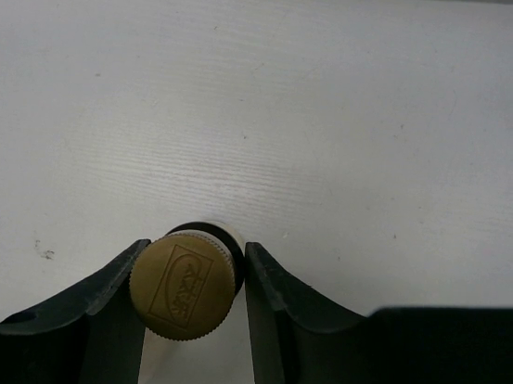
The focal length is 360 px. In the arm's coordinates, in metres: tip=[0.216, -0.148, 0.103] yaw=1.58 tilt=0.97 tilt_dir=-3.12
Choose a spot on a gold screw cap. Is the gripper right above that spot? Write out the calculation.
Gold screw cap: pixel (182, 278)
Going straight down, the gripper lands at: (199, 248)
Offset right in the image ≈ -0.002 m
Offset up in the image ≈ -0.007 m
Image right, in the arm's axes = (cos(yaw), sin(yaw)) = (cos(1.58), sin(1.58)) = (-0.009, 1.000)
Image up, in the arm's axes = (-sin(yaw), cos(yaw)) = (-1.000, -0.009)
Move = offset right · image right + offset up · image up = -0.002 · (-0.009, 1.000) + (-0.007) · (-1.000, -0.009) = (0.007, -0.002) m
Goal = tip + move = (0.216, -0.148) + (0.007, -0.002) = (0.223, -0.150) m
Length of the move = √(0.007² + (-0.002)²) = 0.007 m
Lined up (within 0.02 m)? 0.007 < 0.02, so yes
